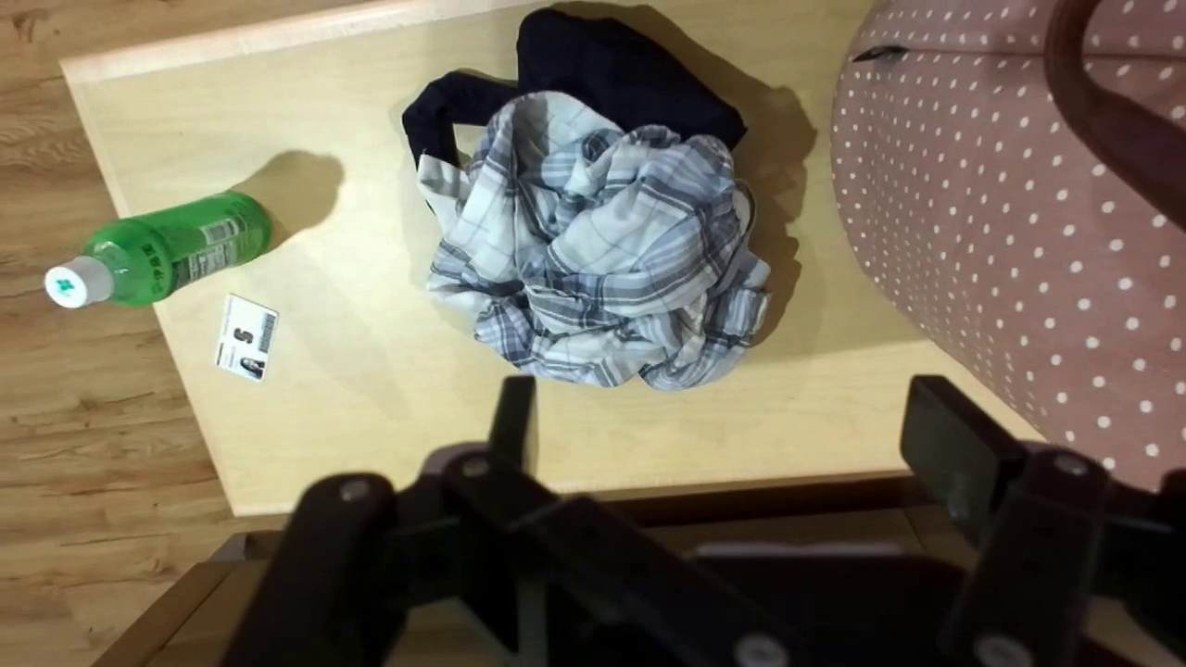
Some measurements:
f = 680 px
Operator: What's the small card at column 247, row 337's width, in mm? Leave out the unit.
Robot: 55
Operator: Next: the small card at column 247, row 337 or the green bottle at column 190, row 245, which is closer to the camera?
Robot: green bottle
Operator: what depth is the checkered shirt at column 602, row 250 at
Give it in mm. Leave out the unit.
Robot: 498
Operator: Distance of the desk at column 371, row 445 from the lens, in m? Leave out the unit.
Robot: 0.726
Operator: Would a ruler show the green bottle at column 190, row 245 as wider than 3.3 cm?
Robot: Yes
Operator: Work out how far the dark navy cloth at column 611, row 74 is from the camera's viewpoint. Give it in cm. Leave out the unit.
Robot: 50.9
